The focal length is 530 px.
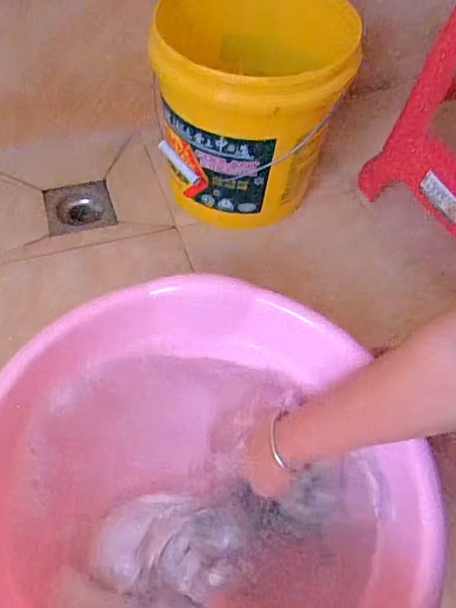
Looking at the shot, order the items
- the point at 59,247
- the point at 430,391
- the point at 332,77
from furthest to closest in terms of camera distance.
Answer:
the point at 59,247
the point at 332,77
the point at 430,391

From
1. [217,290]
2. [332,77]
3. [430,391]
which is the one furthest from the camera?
[332,77]

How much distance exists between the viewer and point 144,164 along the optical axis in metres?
0.942

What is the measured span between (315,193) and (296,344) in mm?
395

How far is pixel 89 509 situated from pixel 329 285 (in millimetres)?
467

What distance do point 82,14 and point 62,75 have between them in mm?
98

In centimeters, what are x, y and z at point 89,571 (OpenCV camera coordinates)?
(-12.2, 23.1, 45.4)

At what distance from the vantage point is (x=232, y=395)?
0.625 m

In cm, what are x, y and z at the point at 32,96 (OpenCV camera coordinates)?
(-30.7, -32.4, 79.2)

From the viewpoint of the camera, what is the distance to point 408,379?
405 mm

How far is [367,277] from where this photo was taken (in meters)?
0.807

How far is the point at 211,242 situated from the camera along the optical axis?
0.816 meters

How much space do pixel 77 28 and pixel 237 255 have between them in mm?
407

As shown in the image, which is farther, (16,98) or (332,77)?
(16,98)

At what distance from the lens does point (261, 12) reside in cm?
74.8

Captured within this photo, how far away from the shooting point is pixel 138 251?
75.7 centimetres

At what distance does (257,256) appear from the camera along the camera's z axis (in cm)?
80.7

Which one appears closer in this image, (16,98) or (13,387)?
(13,387)

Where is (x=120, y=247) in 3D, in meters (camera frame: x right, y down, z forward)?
(-0.160, -0.084, 0.756)

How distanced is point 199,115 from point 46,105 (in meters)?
0.318

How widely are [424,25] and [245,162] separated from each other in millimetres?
527

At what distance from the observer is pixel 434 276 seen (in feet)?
2.614

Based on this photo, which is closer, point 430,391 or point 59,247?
point 430,391
